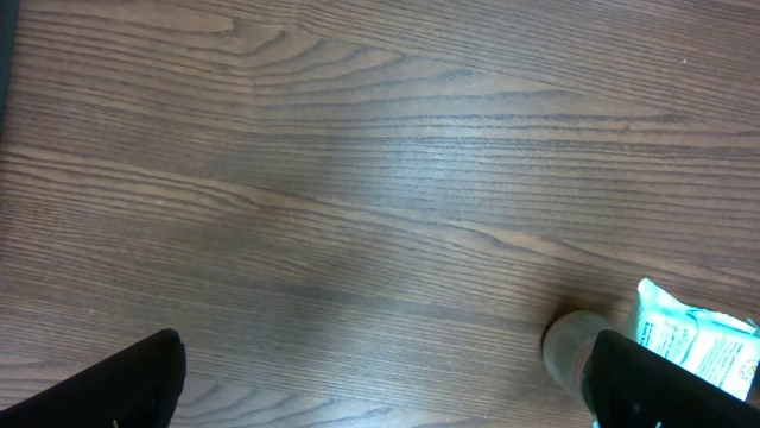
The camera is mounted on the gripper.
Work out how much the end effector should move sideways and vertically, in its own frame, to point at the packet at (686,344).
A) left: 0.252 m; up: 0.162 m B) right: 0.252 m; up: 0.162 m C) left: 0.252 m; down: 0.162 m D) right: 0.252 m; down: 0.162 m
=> D
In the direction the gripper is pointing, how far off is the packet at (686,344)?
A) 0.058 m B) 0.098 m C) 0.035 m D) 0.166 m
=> D
